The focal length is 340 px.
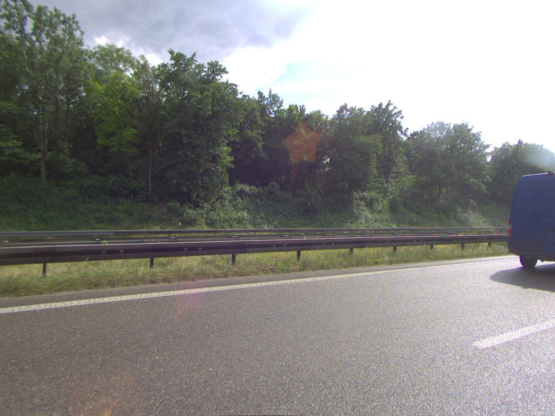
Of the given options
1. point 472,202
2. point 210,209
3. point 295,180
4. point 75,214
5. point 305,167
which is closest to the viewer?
point 75,214

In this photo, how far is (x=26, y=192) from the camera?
27988 mm

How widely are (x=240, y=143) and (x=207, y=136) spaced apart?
611 inches

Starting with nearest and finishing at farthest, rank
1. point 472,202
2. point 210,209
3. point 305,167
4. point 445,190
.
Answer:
1. point 210,209
2. point 305,167
3. point 472,202
4. point 445,190

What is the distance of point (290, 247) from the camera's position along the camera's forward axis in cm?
901

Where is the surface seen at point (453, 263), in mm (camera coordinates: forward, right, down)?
(9946, 4996, 1519)

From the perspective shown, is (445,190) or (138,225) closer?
(138,225)

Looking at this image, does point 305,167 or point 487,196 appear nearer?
point 305,167

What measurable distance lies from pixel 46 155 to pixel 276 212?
23.4m

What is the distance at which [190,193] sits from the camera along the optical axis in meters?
36.2

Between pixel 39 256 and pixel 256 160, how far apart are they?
1697 inches

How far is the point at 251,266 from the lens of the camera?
8041mm

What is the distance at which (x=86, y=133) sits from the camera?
3648 centimetres

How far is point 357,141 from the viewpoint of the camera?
4518 cm

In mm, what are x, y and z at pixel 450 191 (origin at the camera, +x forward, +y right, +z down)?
(69285, 34040, -3161)

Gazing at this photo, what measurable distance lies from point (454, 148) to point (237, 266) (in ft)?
195

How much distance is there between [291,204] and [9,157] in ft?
96.8

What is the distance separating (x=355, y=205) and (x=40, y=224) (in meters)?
37.1

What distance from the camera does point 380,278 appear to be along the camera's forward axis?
7650 millimetres

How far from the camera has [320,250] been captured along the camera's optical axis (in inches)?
404

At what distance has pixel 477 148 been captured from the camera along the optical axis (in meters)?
60.5

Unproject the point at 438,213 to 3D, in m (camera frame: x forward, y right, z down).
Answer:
(54.85, 25.26, 0.76)

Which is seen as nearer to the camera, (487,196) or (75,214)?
(75,214)
